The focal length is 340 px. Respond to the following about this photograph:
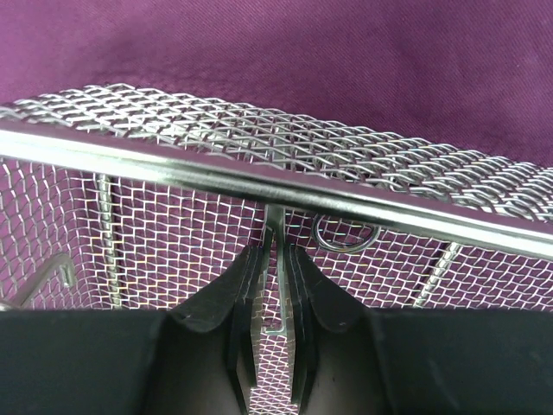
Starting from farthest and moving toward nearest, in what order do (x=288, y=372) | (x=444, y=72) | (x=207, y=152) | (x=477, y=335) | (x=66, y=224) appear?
(x=288, y=372)
(x=66, y=224)
(x=444, y=72)
(x=207, y=152)
(x=477, y=335)

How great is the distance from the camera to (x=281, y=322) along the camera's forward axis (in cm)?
17.6

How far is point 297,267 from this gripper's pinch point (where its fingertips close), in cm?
3.9

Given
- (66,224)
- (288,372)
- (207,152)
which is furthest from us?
(288,372)

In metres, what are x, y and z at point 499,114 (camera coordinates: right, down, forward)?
(0.077, -0.031, 0.115)

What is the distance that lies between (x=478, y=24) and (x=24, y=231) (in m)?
0.165

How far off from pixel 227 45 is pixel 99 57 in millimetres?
43

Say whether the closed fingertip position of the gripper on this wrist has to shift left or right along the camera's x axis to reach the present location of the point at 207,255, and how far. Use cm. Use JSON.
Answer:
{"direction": "left", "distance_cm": 2.8}

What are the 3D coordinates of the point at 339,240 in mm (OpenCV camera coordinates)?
(27, 15, 145)

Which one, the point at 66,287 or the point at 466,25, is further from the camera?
the point at 66,287

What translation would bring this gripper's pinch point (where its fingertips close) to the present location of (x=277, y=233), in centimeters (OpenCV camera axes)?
(0.4, -0.8, -1.4)

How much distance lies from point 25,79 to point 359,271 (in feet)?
0.495

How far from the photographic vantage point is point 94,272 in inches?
6.46

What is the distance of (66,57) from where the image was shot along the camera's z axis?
0.363 ft

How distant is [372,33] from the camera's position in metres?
0.103

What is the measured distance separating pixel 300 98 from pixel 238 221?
0.186 feet

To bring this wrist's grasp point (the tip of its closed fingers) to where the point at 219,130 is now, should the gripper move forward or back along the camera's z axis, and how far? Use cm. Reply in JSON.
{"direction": "back", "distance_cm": 5.0}

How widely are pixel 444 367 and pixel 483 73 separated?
4.31 inches

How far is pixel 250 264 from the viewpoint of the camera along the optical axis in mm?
115

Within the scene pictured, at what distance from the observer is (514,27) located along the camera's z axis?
100mm

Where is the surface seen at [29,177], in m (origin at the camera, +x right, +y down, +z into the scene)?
(-0.085, -0.010, 0.117)

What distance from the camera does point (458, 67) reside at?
4.21 inches

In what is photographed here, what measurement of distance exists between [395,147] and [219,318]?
3.11 inches

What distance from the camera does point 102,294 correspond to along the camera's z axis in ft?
0.570

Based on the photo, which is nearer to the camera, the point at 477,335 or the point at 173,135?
the point at 477,335

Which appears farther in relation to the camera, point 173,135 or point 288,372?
point 288,372

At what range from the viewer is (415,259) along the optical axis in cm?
15.2
